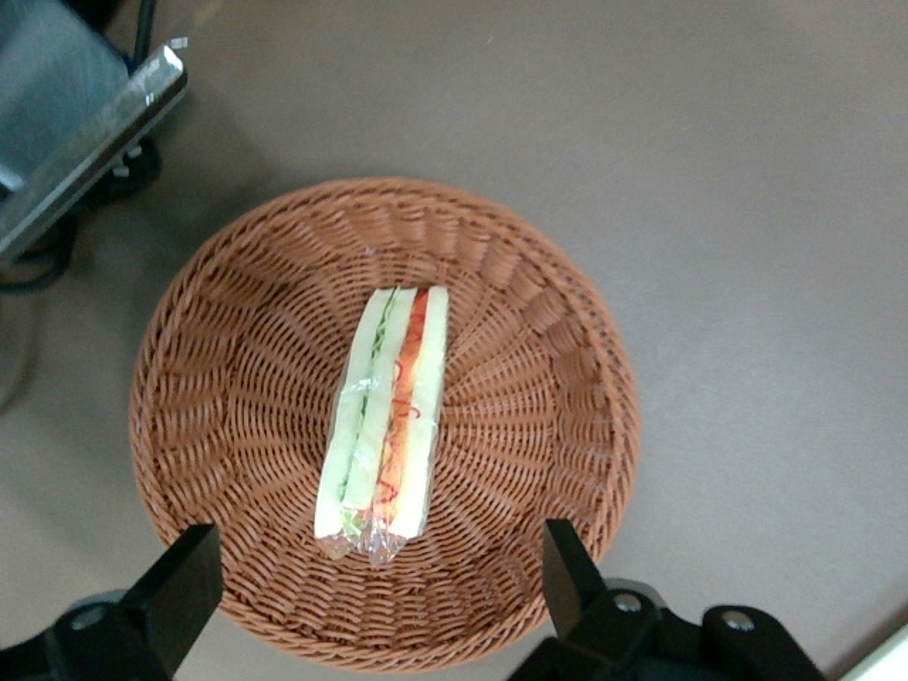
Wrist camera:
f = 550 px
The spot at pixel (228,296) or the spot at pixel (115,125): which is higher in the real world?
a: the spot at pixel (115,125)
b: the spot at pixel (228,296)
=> a: the spot at pixel (115,125)
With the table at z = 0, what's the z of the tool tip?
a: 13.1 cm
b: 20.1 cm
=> b: 20.1 cm
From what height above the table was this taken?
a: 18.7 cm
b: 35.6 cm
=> b: 35.6 cm
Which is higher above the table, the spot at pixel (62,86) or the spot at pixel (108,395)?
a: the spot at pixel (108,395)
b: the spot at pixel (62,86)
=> b: the spot at pixel (62,86)
